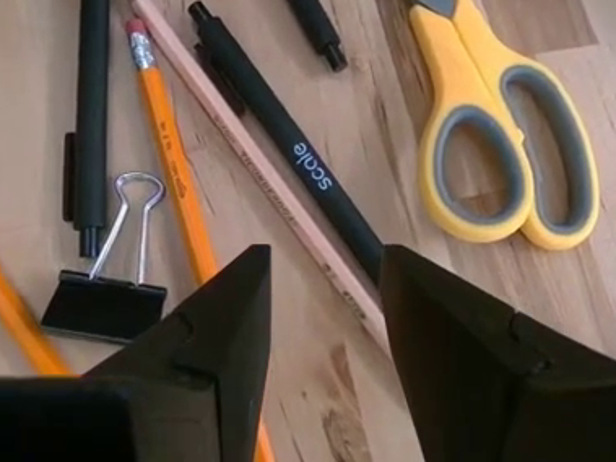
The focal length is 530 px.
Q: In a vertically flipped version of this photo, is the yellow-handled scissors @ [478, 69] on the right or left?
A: Right
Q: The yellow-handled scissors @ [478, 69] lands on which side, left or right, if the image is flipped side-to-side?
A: Left
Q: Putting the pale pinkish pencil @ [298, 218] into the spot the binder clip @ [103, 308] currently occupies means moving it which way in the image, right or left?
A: Left
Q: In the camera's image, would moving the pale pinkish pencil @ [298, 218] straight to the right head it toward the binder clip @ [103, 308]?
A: No
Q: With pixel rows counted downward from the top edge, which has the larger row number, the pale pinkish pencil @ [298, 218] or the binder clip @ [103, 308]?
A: The binder clip
